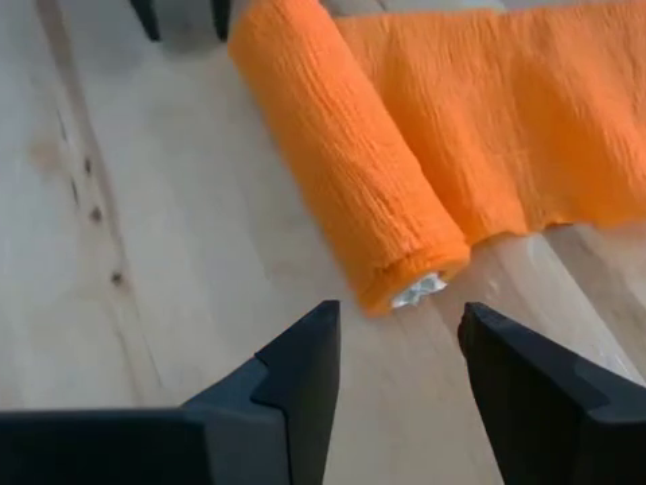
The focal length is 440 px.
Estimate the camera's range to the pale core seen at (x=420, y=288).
roughly 13 cm
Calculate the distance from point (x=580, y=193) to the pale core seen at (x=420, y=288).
roughly 7 cm
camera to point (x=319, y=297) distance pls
roughly 14 cm
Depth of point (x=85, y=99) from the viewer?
roughly 18 cm
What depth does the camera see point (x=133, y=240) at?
roughly 16 cm
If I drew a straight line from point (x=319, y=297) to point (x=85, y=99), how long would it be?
roughly 13 cm
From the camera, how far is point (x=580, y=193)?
roughly 14 cm
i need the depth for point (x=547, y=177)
roughly 14 cm
